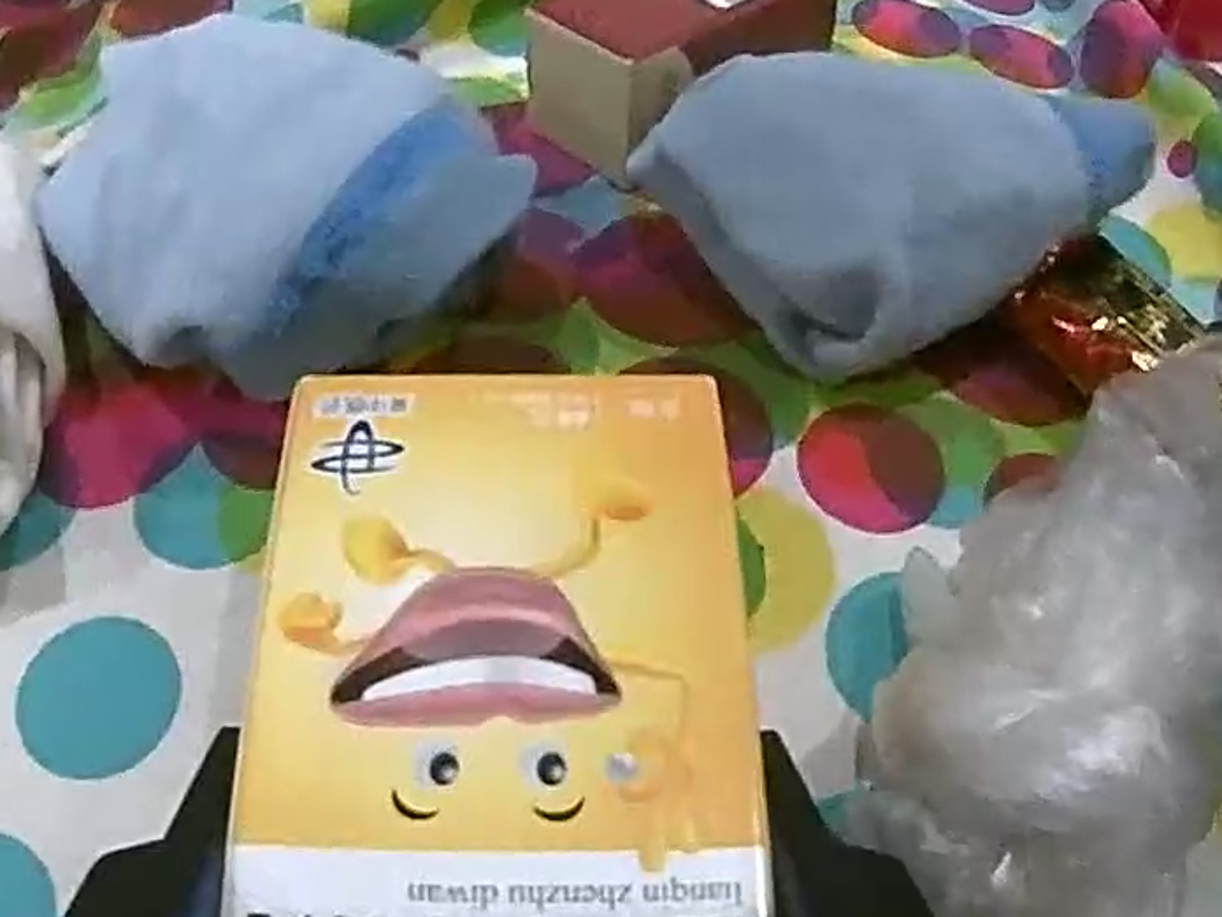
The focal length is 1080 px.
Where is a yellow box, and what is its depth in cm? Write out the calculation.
Position in the image: (499, 765)
Opposite edges: (241, 761), (761, 761)
Size in pixels = 761 - 241 = 520 px
Actual size ~ 5.0 cm
Distance from the camera = focal length * actual size / size in pixels = 1080 * 5.0 / 520 = 10.4 cm
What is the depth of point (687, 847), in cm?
9.3
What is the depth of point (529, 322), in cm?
17.5
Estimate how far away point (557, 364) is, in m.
0.17
